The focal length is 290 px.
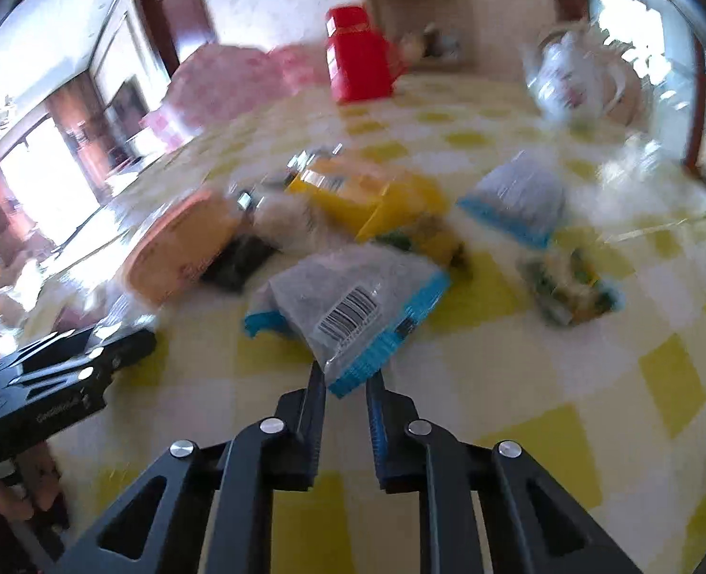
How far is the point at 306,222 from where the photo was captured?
0.21 meters

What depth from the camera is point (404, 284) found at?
0.11 metres

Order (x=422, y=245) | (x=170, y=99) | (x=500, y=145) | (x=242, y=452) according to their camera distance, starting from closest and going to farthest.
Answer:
(x=242, y=452)
(x=422, y=245)
(x=500, y=145)
(x=170, y=99)

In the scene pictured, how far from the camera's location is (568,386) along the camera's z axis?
0.11 metres

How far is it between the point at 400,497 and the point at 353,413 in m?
0.05

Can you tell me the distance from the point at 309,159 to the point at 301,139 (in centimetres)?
18.8

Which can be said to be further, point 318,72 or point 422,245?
point 318,72

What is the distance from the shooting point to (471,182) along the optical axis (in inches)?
9.81

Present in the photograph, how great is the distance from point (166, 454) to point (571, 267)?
202mm

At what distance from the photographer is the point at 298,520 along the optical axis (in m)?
0.10

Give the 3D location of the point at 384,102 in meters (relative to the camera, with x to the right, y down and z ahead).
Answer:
(0.067, -0.381, 0.517)

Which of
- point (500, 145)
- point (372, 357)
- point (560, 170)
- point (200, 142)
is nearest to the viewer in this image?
point (372, 357)

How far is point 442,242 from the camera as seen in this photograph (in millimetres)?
154

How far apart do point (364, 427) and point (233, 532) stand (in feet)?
0.30

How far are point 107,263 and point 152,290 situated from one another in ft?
0.77

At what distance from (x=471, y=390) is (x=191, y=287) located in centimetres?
21.7

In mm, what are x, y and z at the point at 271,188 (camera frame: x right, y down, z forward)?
(-83, -101, 280)

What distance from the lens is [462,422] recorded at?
11.6cm

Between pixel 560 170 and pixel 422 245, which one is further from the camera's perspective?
pixel 560 170

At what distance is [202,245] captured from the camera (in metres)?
0.19

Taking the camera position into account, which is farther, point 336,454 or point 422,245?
point 422,245

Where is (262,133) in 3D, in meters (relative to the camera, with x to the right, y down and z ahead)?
(-0.182, -0.318, 0.523)

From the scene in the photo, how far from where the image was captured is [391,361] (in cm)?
14.5
